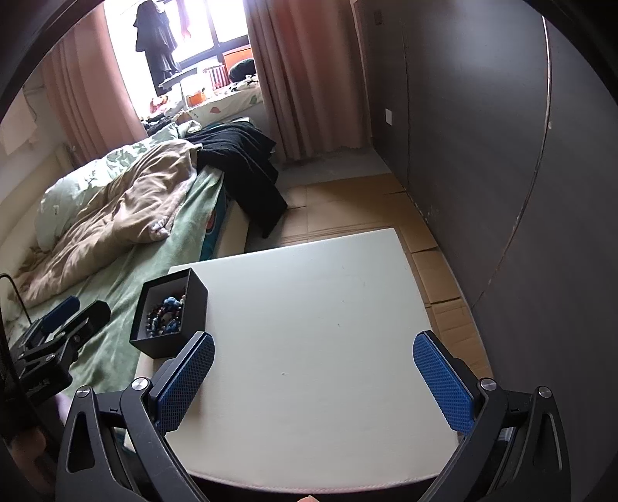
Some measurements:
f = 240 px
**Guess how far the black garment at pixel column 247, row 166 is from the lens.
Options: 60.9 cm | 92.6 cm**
92.6 cm

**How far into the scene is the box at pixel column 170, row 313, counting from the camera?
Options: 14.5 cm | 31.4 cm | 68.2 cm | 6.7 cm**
31.4 cm

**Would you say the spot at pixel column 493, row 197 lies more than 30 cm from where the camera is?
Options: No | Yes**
Yes

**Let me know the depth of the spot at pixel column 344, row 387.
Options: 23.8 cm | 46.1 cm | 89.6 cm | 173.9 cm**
23.8 cm

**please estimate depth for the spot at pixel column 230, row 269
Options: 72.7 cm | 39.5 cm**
39.5 cm

